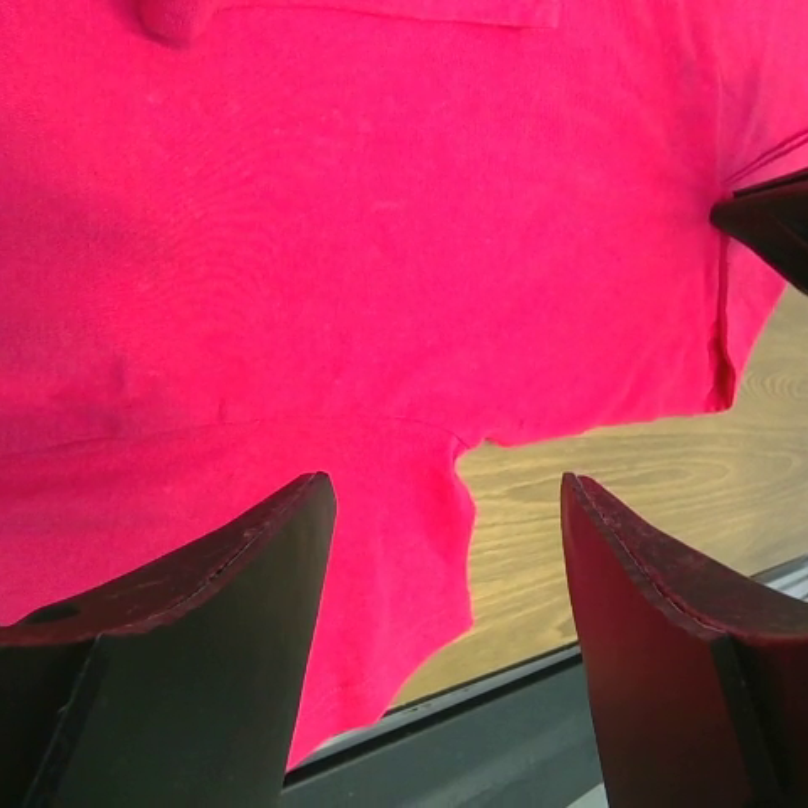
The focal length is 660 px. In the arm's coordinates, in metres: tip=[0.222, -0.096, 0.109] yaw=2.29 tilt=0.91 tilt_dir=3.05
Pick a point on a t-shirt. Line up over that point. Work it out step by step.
T-shirt: at (253, 244)
Where the gripper would land: (252, 396)
Error right in the image ≈ 0.006 m
Error up in the image ≈ 0.048 m
Image right, in the arm's axes = (cos(yaw), sin(yaw)) = (cos(2.29), sin(2.29)) = (-0.659, 0.752)
Image up, in the arm's axes = (-sin(yaw), cos(yaw)) = (-0.752, -0.659)
Move = error right · image right + error up · image up = 0.006 · (-0.659, 0.752) + 0.048 · (-0.752, -0.659) = (-0.040, -0.027) m
New position = tip + move = (0.222, -0.096) + (-0.040, -0.027) = (0.182, -0.123) m
Distance to move = √((-0.040)² + (-0.027)²) = 0.048 m
Lined up before the move (within 0.02 m)? 0.048 ≥ 0.02, so no
